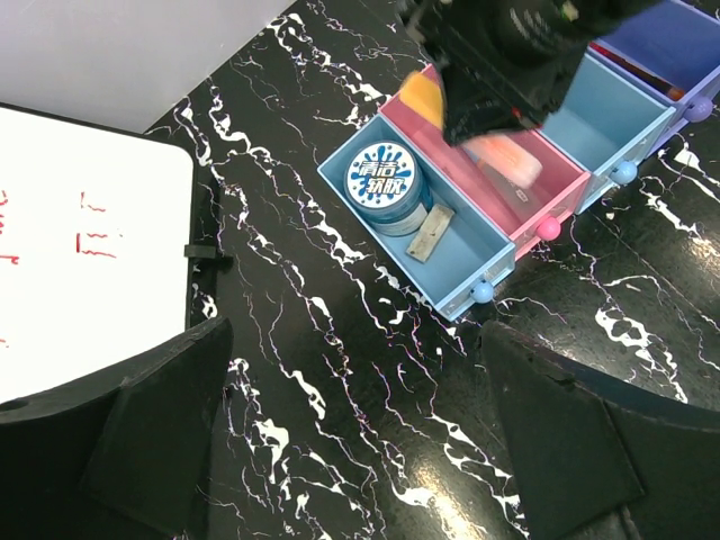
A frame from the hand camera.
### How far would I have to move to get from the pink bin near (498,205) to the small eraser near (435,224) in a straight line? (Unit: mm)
61 mm

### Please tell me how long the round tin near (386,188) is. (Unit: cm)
8.5 cm

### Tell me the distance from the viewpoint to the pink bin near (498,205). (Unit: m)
0.401 m

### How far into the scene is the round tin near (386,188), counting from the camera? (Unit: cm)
36.0 cm

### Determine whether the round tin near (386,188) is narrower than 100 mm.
yes

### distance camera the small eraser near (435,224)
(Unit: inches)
15.8 in

